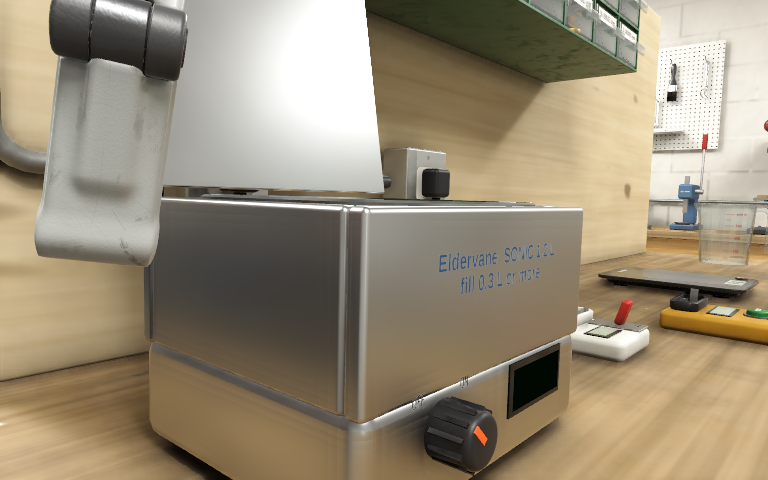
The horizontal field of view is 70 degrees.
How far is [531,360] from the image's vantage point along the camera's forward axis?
29.6 centimetres

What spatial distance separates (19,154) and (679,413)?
1.606 feet

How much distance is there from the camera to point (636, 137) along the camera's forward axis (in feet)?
4.75

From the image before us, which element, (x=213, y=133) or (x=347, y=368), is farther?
(x=213, y=133)

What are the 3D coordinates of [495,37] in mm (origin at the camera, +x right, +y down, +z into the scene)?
(151, -274, 744)

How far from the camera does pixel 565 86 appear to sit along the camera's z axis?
42.94 inches

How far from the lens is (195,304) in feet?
0.87

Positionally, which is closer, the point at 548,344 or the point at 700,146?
the point at 548,344

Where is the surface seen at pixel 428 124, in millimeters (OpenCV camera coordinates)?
(62, -160, 762)

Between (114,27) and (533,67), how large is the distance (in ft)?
2.89

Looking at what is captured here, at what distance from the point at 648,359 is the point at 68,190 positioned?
50.6 cm

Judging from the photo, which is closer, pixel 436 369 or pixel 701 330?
pixel 436 369

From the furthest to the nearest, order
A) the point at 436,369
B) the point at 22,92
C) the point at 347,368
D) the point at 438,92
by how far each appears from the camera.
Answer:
1. the point at 438,92
2. the point at 22,92
3. the point at 436,369
4. the point at 347,368

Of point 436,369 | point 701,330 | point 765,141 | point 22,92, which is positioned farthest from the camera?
point 765,141

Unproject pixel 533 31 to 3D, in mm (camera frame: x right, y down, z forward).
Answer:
(194, -270, 713)

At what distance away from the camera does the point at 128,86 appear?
4.81 inches

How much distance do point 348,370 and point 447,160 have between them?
634mm

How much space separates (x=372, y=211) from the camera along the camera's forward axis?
0.632 feet

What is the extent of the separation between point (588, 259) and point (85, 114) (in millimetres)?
1251

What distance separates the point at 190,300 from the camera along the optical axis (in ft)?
0.88

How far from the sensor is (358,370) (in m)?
0.20

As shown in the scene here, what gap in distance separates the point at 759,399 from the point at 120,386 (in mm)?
469

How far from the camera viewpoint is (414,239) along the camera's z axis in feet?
0.69
